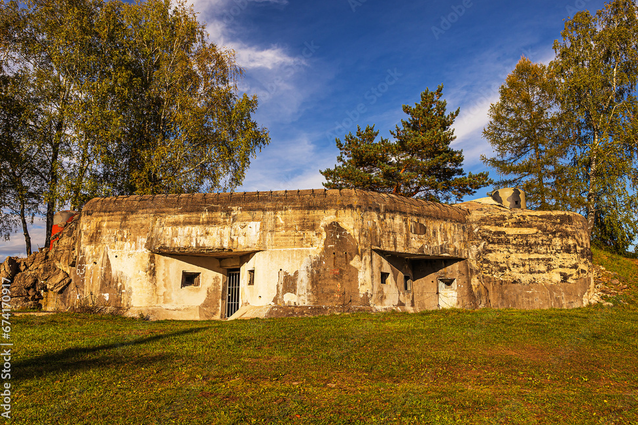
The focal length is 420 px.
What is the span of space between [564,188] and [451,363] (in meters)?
17.3

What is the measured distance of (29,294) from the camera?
1409 cm

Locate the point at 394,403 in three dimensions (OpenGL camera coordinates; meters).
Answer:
(1.02, -2.57, -5.71)

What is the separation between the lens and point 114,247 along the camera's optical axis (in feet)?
45.8

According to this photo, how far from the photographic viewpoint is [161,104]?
2157 centimetres

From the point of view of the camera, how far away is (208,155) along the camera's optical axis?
20388 millimetres

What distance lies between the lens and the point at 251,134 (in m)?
20.8

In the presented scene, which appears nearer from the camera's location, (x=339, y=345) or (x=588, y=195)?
(x=339, y=345)

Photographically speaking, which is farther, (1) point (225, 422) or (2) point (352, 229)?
(2) point (352, 229)

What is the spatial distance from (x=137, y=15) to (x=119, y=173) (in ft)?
26.2

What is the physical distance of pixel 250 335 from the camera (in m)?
9.48

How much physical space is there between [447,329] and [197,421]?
6.94 meters

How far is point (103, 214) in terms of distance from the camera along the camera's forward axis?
1430 centimetres

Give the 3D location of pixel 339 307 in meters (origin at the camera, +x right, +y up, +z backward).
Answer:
(0.60, -2.80, -12.43)

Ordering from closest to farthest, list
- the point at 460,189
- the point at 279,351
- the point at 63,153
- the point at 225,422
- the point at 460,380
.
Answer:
the point at 225,422, the point at 460,380, the point at 279,351, the point at 63,153, the point at 460,189

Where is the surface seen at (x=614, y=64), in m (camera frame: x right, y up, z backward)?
(14.68, 7.37, -20.97)

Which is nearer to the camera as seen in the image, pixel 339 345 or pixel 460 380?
pixel 460 380

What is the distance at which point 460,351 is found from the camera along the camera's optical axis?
838 centimetres

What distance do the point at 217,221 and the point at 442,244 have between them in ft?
25.0

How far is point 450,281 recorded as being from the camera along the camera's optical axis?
1524 cm

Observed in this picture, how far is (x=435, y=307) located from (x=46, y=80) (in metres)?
18.6

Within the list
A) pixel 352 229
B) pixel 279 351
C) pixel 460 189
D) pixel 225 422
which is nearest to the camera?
pixel 225 422

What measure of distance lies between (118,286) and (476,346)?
431 inches
